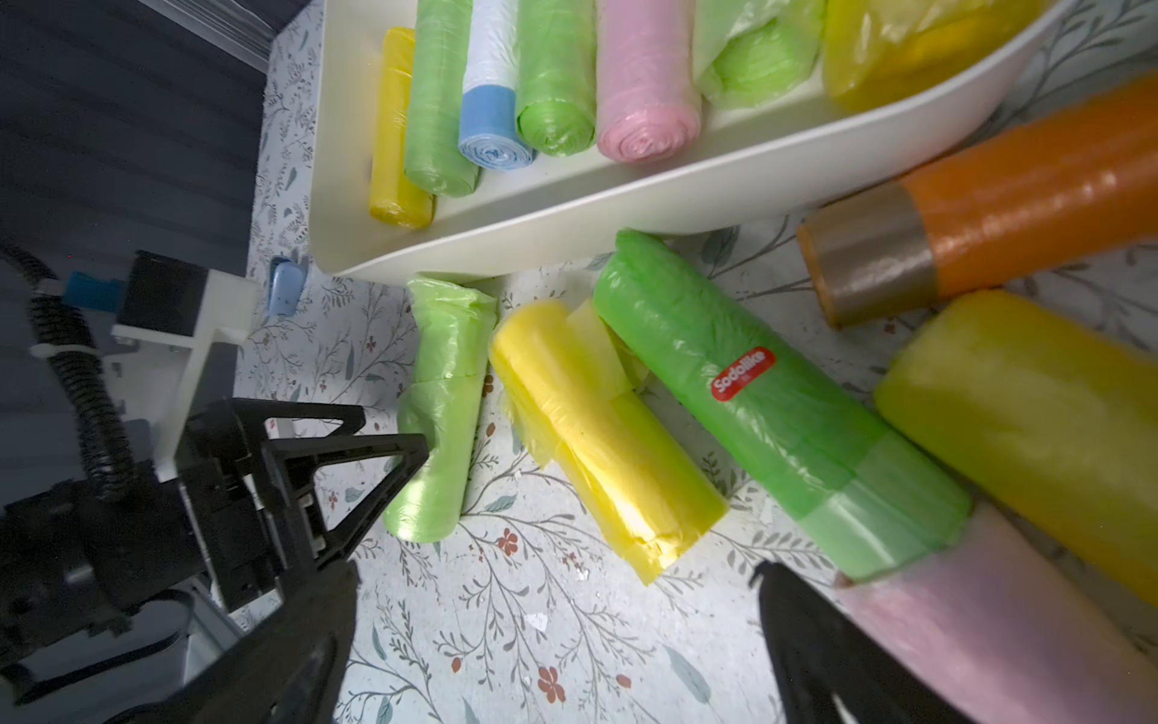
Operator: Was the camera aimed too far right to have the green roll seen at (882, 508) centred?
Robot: no
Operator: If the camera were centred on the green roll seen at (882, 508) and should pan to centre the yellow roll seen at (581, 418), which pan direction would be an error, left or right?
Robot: right
